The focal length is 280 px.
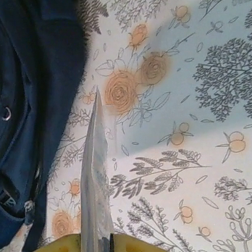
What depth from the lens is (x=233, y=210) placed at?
0.692 feet

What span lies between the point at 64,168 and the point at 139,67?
14.7 cm

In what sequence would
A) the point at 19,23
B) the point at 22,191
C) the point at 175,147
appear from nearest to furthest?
the point at 175,147 < the point at 19,23 < the point at 22,191

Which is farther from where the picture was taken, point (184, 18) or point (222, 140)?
point (184, 18)

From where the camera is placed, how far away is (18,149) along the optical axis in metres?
0.29

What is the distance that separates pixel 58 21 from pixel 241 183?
0.23 metres

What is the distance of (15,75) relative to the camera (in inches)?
10.60

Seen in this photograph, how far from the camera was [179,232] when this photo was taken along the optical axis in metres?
0.23

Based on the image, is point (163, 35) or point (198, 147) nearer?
point (198, 147)

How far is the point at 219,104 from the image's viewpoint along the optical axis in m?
0.22

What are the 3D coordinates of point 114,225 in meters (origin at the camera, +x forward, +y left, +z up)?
(0.275, 0.011, -0.098)

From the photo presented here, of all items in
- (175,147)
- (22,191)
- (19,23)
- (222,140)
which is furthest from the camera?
(22,191)

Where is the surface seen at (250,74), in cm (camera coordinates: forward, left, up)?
(21.3, -8.8, 3.6)

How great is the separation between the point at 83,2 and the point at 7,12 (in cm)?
9.6

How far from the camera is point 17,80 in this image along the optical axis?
270mm

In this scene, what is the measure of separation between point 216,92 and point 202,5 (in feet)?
0.24

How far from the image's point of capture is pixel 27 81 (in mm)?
271

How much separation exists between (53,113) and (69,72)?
46 mm

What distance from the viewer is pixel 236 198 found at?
0.691ft

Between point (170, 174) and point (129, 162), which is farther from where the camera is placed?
point (129, 162)

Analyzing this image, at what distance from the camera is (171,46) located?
0.834 feet

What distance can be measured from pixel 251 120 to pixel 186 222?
93 mm

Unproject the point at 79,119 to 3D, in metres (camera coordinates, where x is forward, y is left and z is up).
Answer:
(0.318, 0.052, 0.008)
